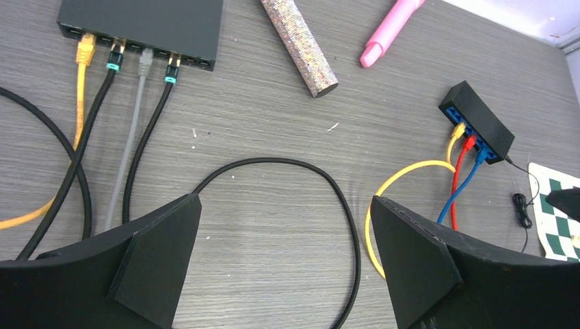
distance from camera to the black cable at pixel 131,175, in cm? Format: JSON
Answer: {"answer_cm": 30.1}
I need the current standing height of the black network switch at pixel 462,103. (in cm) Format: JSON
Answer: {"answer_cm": 2.7}
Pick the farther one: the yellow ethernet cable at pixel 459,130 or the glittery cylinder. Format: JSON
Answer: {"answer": "yellow ethernet cable"}
